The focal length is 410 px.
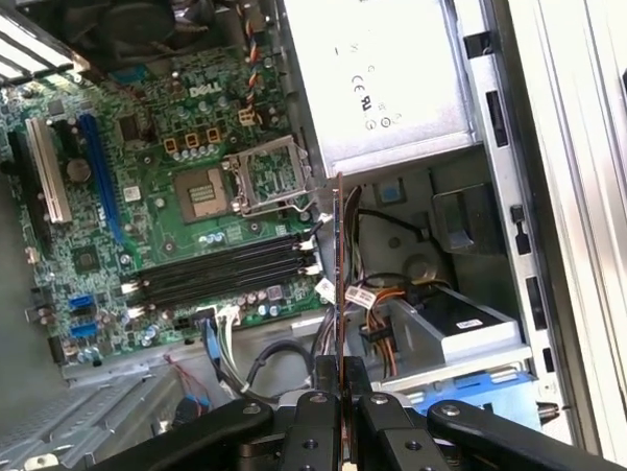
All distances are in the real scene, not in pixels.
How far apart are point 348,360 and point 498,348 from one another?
9.6 cm

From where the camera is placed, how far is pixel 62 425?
266 mm

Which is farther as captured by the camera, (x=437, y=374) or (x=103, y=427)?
(x=103, y=427)

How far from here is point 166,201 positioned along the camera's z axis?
348 mm

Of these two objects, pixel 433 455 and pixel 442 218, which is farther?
pixel 442 218

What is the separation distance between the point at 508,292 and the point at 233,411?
170 mm

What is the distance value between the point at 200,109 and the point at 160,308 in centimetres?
17.0

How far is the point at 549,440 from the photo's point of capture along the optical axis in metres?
0.092

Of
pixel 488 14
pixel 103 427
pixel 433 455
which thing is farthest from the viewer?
pixel 103 427

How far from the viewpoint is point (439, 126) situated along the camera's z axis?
0.685ft

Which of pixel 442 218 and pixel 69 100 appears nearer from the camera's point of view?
pixel 442 218

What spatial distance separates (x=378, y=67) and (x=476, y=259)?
15.1 cm

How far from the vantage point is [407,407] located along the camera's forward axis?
0.379 feet

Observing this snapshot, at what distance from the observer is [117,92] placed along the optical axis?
1.133 feet

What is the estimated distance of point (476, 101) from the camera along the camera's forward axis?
0.201 metres

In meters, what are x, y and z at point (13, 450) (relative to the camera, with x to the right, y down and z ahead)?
(-0.180, 0.129, 0.241)

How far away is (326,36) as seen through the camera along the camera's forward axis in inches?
8.10

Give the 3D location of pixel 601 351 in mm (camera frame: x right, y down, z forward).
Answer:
(260, 104, 368)

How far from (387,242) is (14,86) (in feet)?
1.128

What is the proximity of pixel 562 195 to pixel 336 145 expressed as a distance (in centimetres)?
26.0

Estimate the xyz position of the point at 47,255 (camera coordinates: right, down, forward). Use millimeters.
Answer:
(-226, 17, 345)

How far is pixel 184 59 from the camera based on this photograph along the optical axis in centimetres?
34.4

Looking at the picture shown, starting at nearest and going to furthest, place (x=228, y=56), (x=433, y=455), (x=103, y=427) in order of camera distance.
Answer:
1. (x=433, y=455)
2. (x=103, y=427)
3. (x=228, y=56)
